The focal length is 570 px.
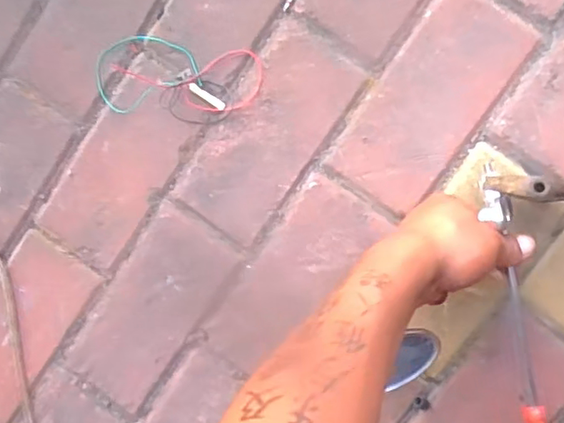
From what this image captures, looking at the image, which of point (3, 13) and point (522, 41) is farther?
point (3, 13)

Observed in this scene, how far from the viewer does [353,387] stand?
28.3 cm

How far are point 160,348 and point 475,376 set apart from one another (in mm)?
286

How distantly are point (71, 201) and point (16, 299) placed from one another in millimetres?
116

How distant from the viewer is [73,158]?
550 mm

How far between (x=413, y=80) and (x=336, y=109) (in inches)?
2.75

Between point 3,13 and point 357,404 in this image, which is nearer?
point 357,404

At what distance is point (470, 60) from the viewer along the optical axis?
479 mm

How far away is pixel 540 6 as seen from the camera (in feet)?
1.528

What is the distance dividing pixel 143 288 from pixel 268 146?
17.7 centimetres

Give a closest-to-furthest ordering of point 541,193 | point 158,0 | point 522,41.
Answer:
point 541,193 < point 522,41 < point 158,0

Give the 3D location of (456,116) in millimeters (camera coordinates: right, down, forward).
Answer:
(149, -81, 486)

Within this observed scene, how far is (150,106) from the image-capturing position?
20.64 inches

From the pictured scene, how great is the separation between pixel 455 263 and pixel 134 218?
30.6 cm

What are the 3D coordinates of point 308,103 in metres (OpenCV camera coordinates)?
(0.024, -0.095, 0.501)

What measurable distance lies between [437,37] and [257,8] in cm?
16.0

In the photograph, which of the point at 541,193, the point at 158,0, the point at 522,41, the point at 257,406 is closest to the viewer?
the point at 257,406

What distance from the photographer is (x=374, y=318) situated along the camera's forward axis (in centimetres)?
31.3

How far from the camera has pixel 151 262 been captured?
1.758 feet

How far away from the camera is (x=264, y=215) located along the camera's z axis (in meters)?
0.516

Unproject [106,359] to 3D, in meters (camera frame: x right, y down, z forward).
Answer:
(-0.169, 0.142, 0.553)

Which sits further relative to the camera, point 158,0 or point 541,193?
point 158,0

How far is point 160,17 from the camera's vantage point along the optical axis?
0.525 m
